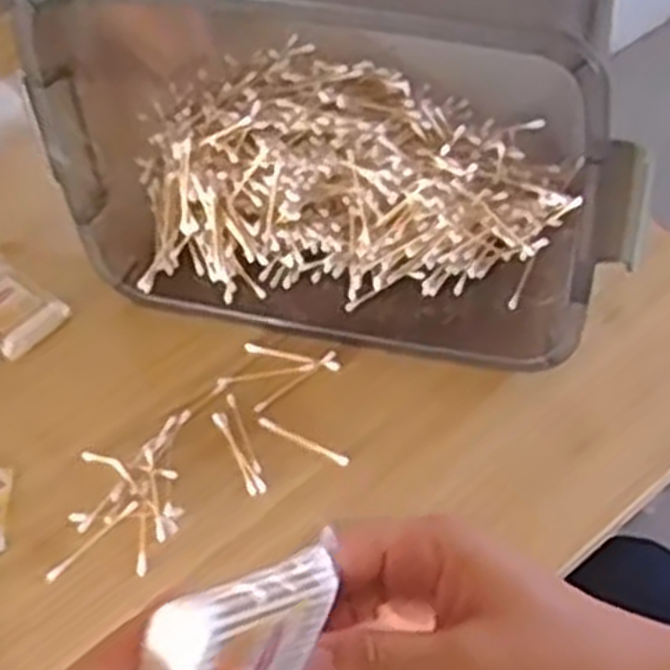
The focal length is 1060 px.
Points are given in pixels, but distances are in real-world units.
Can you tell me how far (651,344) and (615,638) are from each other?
44.1 centimetres

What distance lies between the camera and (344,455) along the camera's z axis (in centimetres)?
72.3

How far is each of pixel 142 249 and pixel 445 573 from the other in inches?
21.99

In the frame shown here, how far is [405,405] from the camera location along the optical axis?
0.75 meters

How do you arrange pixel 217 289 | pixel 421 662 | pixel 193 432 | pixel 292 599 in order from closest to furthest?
pixel 292 599 → pixel 421 662 → pixel 193 432 → pixel 217 289

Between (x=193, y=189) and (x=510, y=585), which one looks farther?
(x=193, y=189)

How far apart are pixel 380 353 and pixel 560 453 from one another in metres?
0.15

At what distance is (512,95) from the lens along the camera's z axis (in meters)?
0.84

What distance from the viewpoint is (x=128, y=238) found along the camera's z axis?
856mm

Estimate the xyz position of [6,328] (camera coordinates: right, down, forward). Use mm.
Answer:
(-237, -3, 800)

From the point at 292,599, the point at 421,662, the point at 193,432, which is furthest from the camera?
the point at 193,432

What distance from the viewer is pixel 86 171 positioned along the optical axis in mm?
808

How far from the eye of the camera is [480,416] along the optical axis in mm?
743

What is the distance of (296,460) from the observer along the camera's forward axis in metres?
0.72

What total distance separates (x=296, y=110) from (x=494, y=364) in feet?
0.79

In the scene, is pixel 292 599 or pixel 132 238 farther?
pixel 132 238

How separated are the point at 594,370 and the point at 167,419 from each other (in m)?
0.30

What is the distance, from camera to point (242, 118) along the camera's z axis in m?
0.82

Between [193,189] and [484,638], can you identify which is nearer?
[484,638]

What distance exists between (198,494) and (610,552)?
11.18 inches

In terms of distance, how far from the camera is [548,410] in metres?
0.74

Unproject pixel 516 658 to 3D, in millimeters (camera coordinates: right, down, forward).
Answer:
(61, 108, 343)

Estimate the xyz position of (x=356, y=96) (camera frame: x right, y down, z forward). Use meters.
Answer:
(0.018, -0.178, 0.831)
